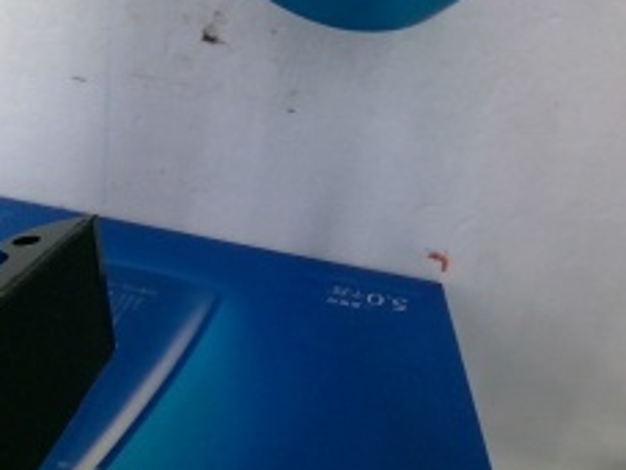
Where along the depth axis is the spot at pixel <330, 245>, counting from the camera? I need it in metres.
From the lens, the spot at pixel <330, 245> is about 0.267 m away.

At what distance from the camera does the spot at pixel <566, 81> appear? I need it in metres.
Looking through the camera, the spot at pixel <566, 81> is about 0.235 m away.

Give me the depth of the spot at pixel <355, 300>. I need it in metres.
Along the camera's viewing axis, the spot at pixel <355, 300> is 0.240 m out.

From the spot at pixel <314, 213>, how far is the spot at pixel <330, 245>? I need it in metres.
Between the spot at pixel <314, 213> and the spot at pixel <330, 245>, the distance is 0.017 m.

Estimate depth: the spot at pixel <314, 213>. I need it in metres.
Relative to the camera, the spot at pixel <314, 213> sits at a depth of 0.262 m.

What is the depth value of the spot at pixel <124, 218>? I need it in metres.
The distance from the camera to the spot at pixel <124, 218> is 0.268 m.

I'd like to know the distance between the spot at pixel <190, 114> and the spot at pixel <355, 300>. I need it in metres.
The distance of the spot at pixel <190, 114> from the spot at pixel <355, 300> is about 0.103 m.

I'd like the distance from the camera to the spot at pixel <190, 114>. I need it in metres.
As far as I can tell, the spot at pixel <190, 114> is 0.249 m from the camera.

